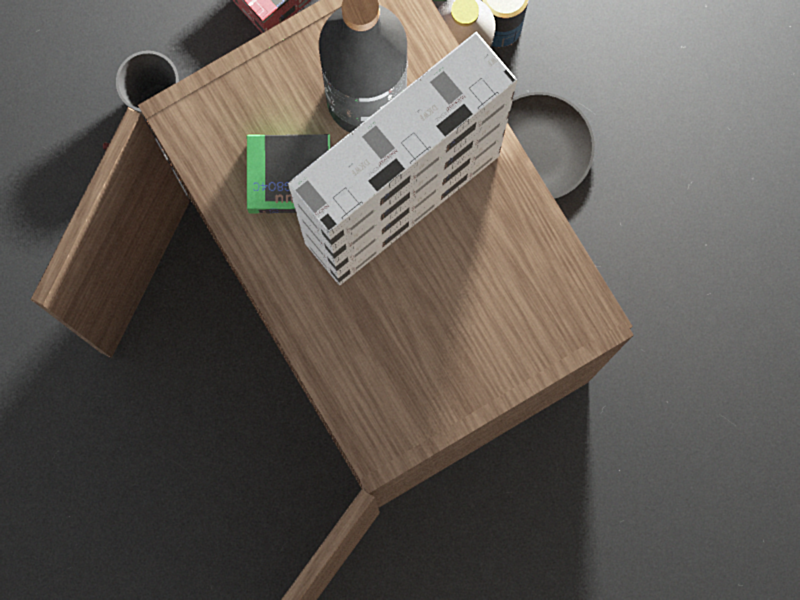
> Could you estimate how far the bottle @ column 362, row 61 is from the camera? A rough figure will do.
1.7 m.
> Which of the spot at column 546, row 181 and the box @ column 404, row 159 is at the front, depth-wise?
The box @ column 404, row 159.
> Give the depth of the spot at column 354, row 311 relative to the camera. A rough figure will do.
1.9 m.
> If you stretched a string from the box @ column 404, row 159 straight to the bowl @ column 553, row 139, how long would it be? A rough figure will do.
0.8 m.
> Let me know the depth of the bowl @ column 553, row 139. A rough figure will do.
2.3 m.
